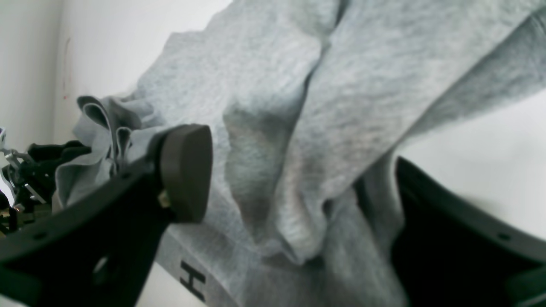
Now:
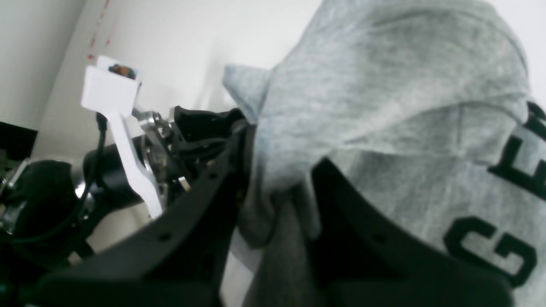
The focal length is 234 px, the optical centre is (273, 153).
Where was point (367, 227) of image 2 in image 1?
on the gripper
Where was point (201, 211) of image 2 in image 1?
on the gripper
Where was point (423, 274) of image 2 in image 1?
on the gripper
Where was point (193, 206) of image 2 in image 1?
on the gripper
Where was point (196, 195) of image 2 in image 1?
on the gripper
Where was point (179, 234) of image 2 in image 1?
on the gripper
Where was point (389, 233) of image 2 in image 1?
on the gripper
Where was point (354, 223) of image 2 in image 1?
on the gripper
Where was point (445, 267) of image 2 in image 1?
on the gripper
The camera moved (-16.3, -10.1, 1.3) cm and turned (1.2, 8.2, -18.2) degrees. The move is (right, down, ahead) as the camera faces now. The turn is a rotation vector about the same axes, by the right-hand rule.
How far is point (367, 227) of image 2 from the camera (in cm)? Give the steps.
Same point in image 1: it moves with the camera, so can't triangulate
Estimated depth ≈ 6.2 cm
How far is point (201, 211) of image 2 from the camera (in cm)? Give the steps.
Same point in image 1: it moves with the camera, so can't triangulate
Estimated depth ≈ 6.7 cm
